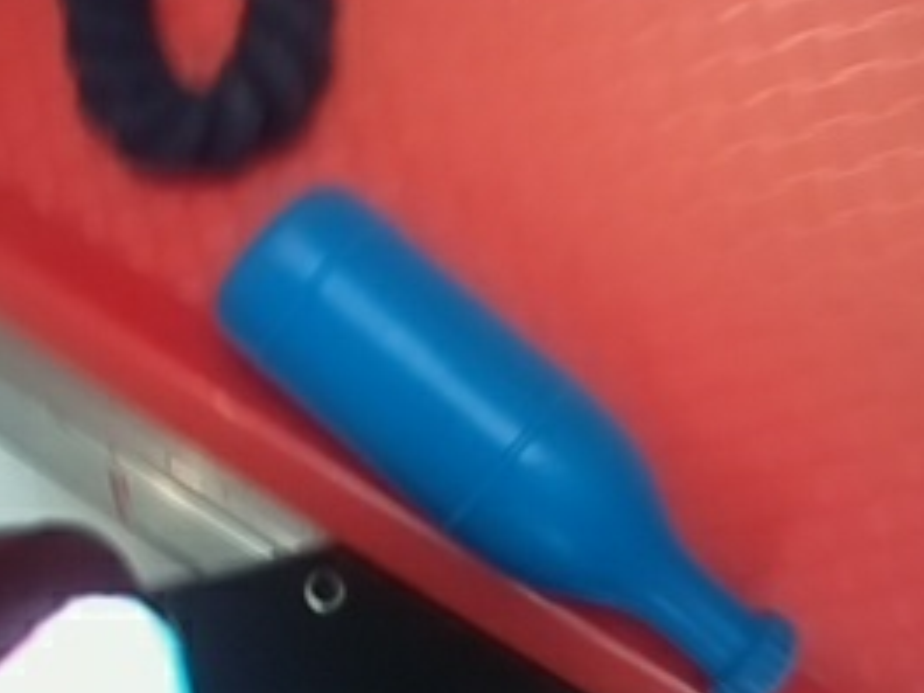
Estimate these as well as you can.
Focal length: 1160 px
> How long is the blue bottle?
approx. 104 mm
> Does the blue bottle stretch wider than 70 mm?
no
